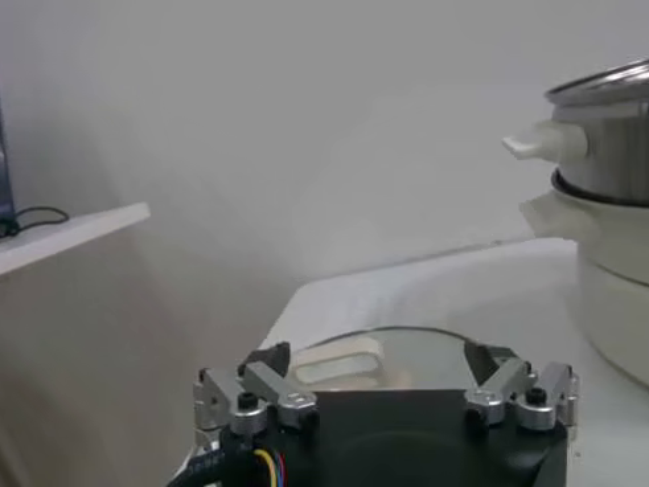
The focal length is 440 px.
Can you tell how far the cream handle @ [340, 360] is from the camera (cm)?
~35.4 cm
Camera-to-surface at [629, 418] range (cm)?
~27.1 cm
Figure out whether the surface at [12, 420] or the surface at [350, 135] is nearer the camera.
the surface at [350, 135]
From where this photo was taken, how far away is the surface at [150, 312] (cm)?
~85.4 cm
